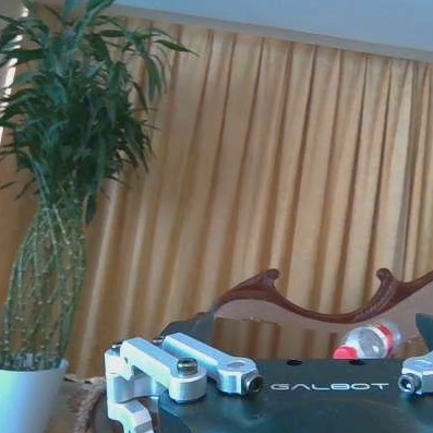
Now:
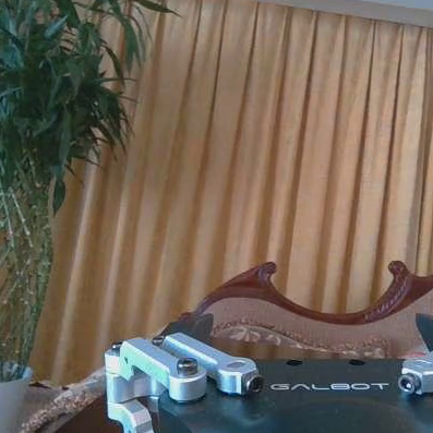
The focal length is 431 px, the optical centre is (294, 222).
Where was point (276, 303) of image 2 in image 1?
[278, 304]
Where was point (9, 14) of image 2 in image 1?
[56, 58]
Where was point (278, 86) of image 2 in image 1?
[281, 112]
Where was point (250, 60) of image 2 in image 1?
[256, 89]
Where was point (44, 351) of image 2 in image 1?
[69, 348]
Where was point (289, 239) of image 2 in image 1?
[290, 248]
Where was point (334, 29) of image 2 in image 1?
[330, 62]
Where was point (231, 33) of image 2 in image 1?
[239, 65]
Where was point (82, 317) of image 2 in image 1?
[104, 318]
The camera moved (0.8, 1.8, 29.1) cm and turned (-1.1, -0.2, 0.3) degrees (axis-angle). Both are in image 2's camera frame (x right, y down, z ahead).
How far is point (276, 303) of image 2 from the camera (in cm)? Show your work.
Match in image 1: (278, 304)
Lens distortion: small
Without the rotation = (278, 304) rotated by (1.1, 0.2, -0.3) degrees = (280, 296)
Shift in y = 296 - 303 = -7 px, too small to triangulate
Depth by eye: about 182.1 cm
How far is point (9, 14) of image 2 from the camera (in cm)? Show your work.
Match in image 1: (56, 58)
Lens distortion: too large to triangulate
Depth by eye: about 157.9 cm
